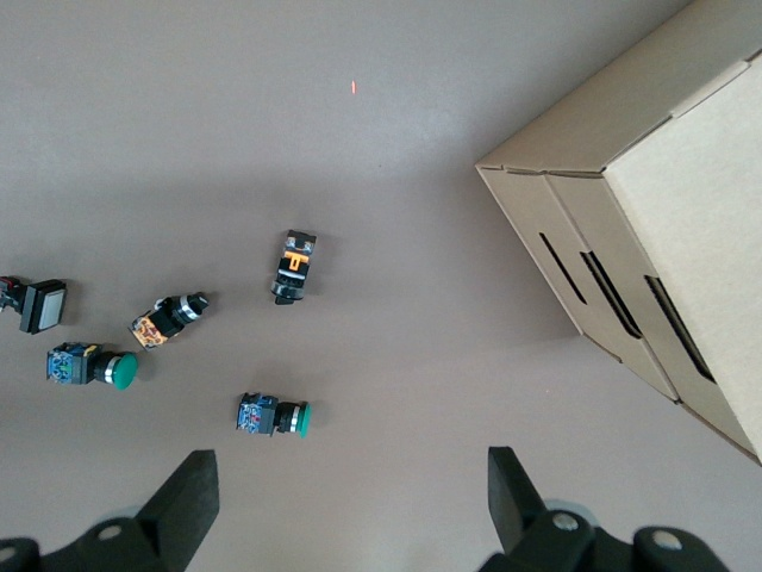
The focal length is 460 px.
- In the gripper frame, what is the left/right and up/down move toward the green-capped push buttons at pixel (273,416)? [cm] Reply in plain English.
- To center the green-capped push buttons at pixel (273,416) on the tool axis, the gripper moves 10.8 cm left and 12.1 cm down.
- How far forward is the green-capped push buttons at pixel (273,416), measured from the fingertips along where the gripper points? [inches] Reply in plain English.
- Only counting the approach direction, the green-capped push buttons at pixel (273,416) is forward of the fingertip plane by 13.1 in.
